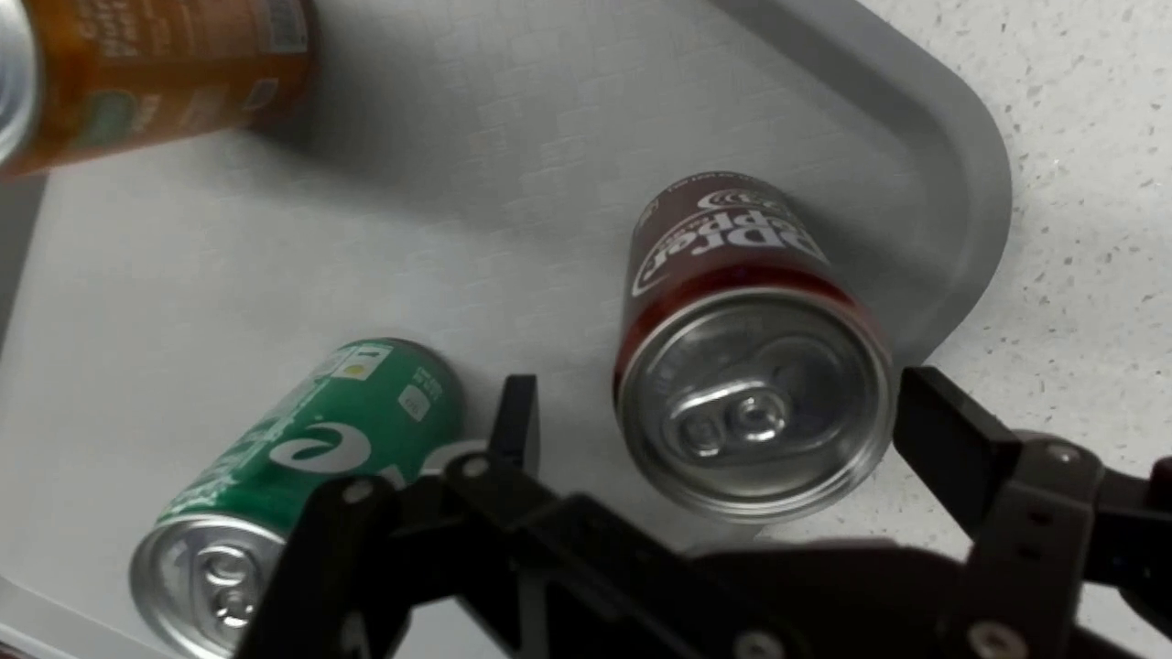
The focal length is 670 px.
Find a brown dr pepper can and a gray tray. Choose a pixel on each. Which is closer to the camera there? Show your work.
Brown dr pepper can: at (754, 378), depth: about 12.8 cm
Gray tray: at (417, 216), depth: about 23.2 cm
Compare the depths: 12.8 < 23.2
Answer: brown dr pepper can
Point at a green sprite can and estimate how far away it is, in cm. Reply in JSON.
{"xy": [368, 419], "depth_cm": 20.1}
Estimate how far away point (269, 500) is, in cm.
16.1
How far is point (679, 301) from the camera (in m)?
0.13
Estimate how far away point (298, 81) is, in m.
0.21
